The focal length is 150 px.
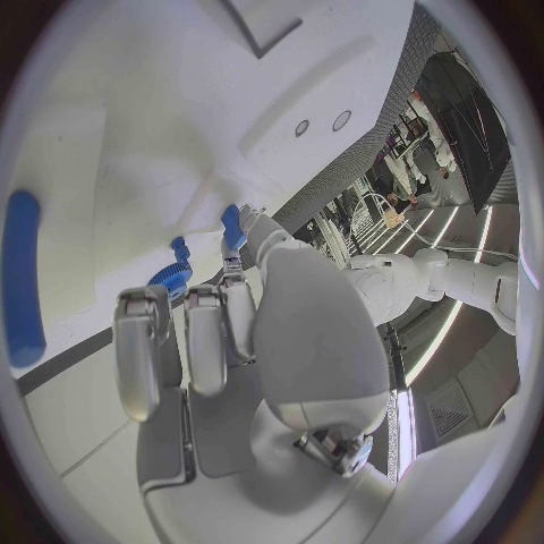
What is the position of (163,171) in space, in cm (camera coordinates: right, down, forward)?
(-5.5, -4.3, 6.4)

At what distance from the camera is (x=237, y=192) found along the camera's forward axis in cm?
12.6

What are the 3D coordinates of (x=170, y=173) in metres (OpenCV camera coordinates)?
(-0.053, -0.044, 0.068)

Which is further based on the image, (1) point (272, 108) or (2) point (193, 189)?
(2) point (193, 189)

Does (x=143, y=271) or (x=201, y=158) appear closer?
(x=201, y=158)

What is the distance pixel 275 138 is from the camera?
91 mm

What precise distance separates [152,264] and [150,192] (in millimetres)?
80

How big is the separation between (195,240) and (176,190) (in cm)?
7.5

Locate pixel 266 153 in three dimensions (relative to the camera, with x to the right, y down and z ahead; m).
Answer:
(0.000, -0.071, 0.101)

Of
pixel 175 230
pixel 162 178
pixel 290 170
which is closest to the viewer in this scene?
pixel 162 178

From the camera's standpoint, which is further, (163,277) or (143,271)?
(163,277)

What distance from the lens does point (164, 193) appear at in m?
0.076

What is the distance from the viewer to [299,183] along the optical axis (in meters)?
0.191

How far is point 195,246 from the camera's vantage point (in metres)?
0.162

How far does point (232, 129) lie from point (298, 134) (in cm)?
5.5

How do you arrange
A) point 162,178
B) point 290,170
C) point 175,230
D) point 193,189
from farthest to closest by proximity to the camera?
point 290,170 → point 175,230 → point 193,189 → point 162,178

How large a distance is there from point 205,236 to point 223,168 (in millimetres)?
82

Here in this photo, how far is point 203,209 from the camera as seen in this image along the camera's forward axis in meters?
0.116

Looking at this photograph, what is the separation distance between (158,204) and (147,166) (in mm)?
28

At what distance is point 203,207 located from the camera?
0.115 metres

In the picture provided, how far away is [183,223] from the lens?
0.374ft

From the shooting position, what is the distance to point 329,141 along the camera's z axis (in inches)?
5.03

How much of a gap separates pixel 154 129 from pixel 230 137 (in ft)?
0.142
